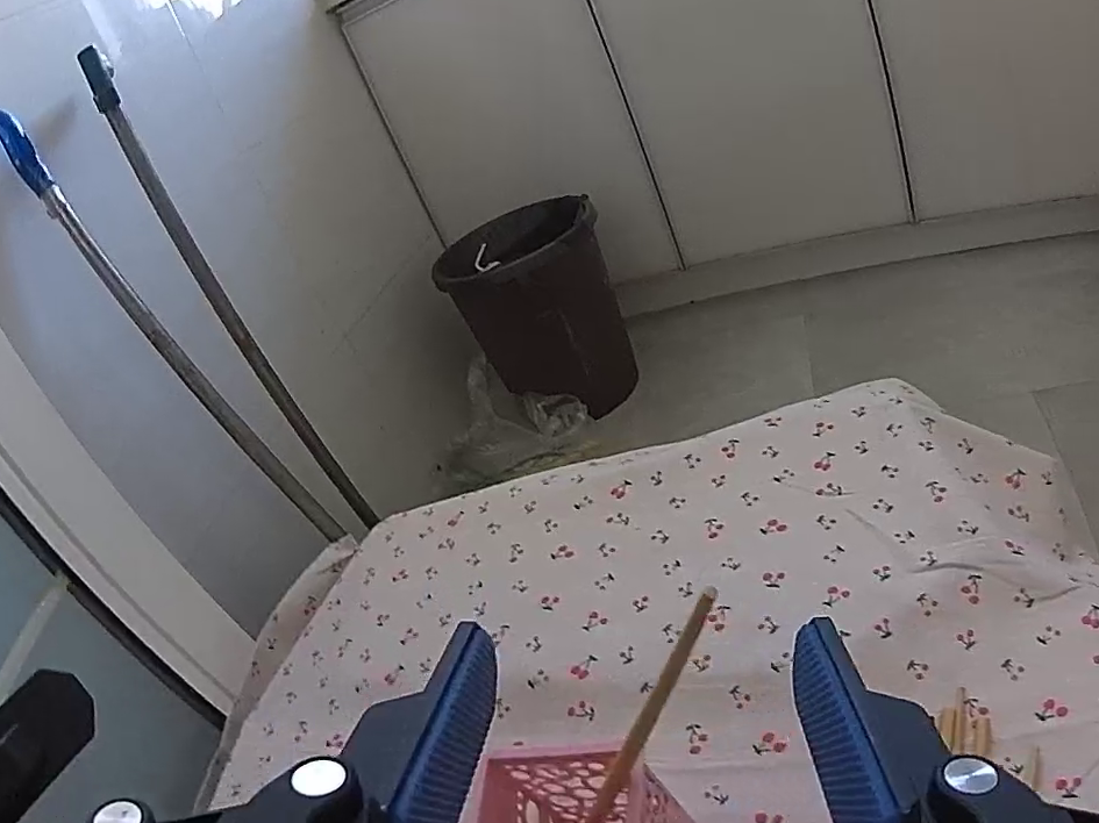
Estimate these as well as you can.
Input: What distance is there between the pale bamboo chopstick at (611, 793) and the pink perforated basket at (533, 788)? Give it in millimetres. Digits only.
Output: 51
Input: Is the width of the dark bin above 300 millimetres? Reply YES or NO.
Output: NO
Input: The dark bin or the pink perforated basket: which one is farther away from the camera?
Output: dark bin
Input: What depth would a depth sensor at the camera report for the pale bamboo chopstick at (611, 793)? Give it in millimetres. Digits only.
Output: 272
